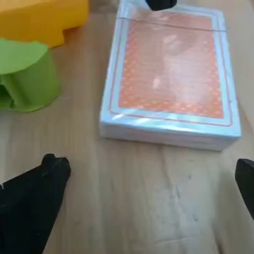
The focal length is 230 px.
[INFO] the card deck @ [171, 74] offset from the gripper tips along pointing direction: 2.4 centimetres.
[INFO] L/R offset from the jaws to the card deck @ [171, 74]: 0.9 centimetres right.
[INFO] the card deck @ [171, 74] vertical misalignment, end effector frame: 4.0 centimetres up.
